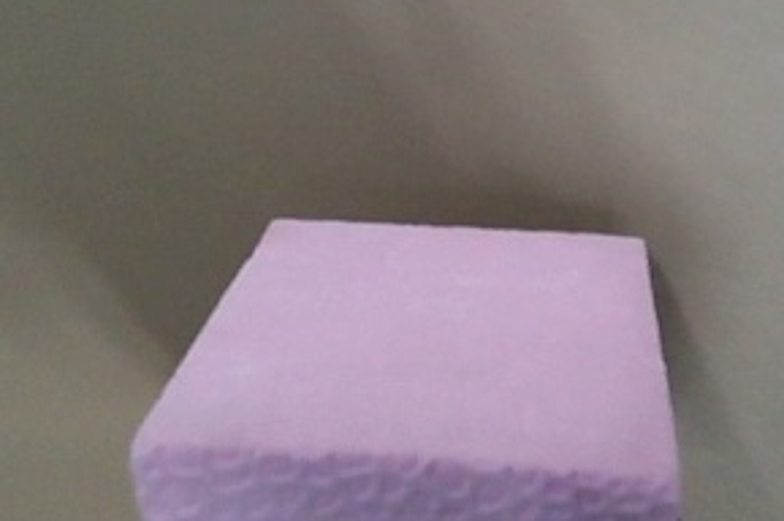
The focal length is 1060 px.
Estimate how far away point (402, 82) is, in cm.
17.5
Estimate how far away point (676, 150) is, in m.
0.169
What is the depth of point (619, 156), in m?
0.171
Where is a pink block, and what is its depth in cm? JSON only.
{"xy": [410, 451], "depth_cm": 11.0}
